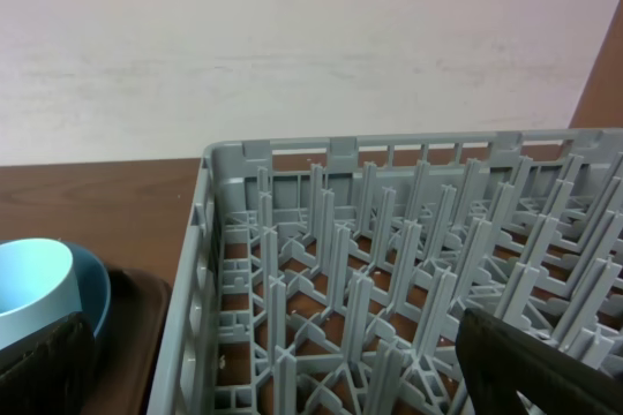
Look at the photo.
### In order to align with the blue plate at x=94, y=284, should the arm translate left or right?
left

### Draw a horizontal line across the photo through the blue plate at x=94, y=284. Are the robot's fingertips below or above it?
below

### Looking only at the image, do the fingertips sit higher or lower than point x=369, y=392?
higher

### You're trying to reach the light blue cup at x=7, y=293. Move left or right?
left

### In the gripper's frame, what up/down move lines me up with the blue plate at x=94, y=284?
down: 4.4 inches

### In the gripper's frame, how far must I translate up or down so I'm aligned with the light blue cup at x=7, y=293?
down: 3.9 inches

